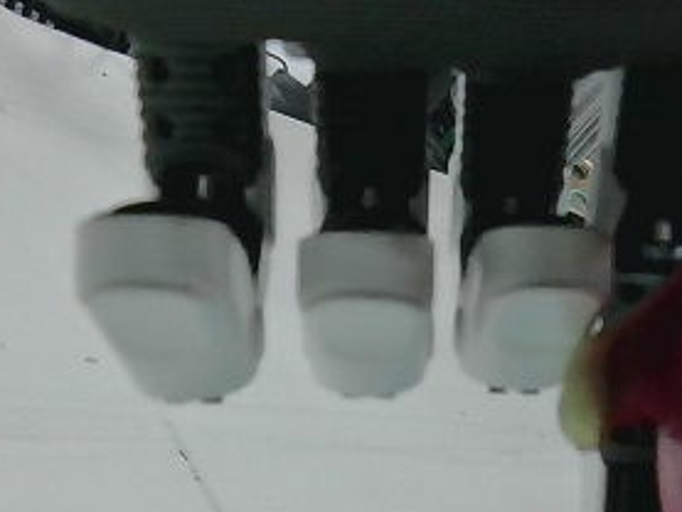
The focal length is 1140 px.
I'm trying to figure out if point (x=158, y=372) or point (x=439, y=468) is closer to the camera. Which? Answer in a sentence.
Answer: Looking at point (x=158, y=372) and point (x=439, y=468), what sits nearer the lens is point (x=158, y=372).
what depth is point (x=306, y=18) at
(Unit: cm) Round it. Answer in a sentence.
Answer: The range from the camera to point (x=306, y=18) is 10 cm.
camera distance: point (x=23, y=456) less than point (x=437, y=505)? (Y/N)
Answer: Y
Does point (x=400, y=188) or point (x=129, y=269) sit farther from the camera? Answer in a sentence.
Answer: Ranking point (x=400, y=188) and point (x=129, y=269) by depth, the farther comes out as point (x=400, y=188).
